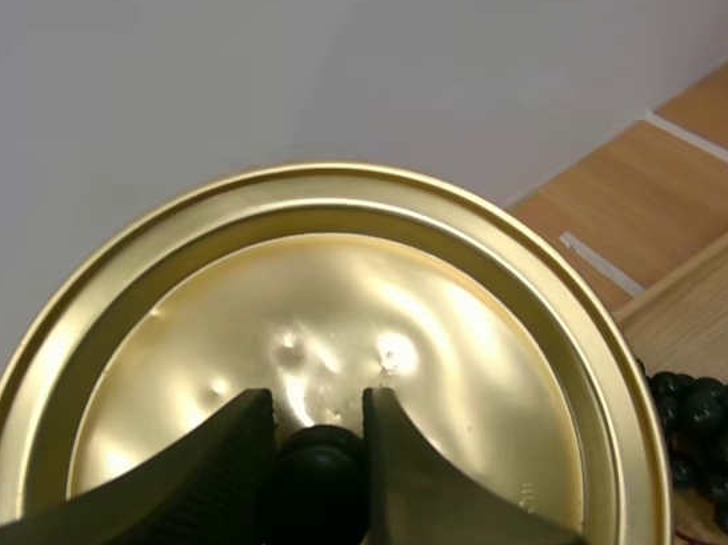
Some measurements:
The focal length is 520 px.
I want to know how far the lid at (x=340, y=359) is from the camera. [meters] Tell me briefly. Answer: Seen from the camera, the lid at (x=340, y=359) lies at a depth of 0.156 m.
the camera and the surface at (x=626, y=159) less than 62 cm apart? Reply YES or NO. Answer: YES
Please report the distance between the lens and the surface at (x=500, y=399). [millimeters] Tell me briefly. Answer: The z-distance from the camera to the surface at (x=500, y=399) is 152 mm.
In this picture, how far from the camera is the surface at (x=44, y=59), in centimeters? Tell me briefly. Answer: Measured from the camera, the surface at (x=44, y=59) is 23.1 cm away.
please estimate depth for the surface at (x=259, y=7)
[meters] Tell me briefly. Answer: The camera sees the surface at (x=259, y=7) at a depth of 0.265 m.
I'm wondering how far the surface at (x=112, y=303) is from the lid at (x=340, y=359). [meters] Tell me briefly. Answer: A string stretched from the lid at (x=340, y=359) to the surface at (x=112, y=303) would measure 0.070 m.
